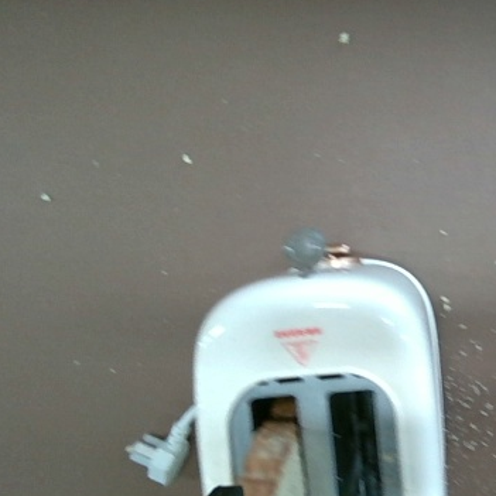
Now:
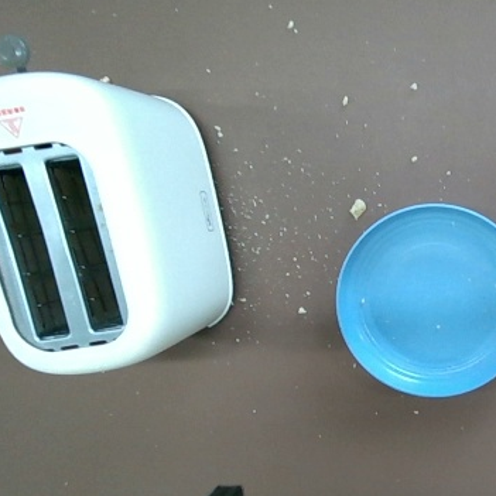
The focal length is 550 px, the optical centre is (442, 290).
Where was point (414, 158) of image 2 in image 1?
out of view
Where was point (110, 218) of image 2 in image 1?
[409, 476]
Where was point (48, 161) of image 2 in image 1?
[332, 394]
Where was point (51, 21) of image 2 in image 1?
[263, 162]
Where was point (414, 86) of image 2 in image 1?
out of view
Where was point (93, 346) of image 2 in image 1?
out of view
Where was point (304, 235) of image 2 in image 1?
out of view
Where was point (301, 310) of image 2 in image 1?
out of view
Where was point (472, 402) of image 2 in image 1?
out of view
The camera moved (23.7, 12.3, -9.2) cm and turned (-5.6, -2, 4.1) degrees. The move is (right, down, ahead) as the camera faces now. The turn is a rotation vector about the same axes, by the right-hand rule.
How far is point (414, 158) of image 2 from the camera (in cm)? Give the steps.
In image 1: out of view, so can't triangulate
Depth ≈ 54.6 cm
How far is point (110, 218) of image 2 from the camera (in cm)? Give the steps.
In image 1: (409, 476)
Lens distortion: small
Corrected for the turn = (409, 476) rotated by (5.6, 2, -4.1) degrees = (440, 419)
Shift in x = 440 - 110 = 330 px
Pixels from centre = 440 - 442 = -2 px
Depth = (focal length · move right - pixels from centre · move ahead) / shift = (550 · 23.7 - (-2) · (-9.2)) / 330 = (13035 - 18.4) / 330 = 13016.6 / 330 = 39.4 cm
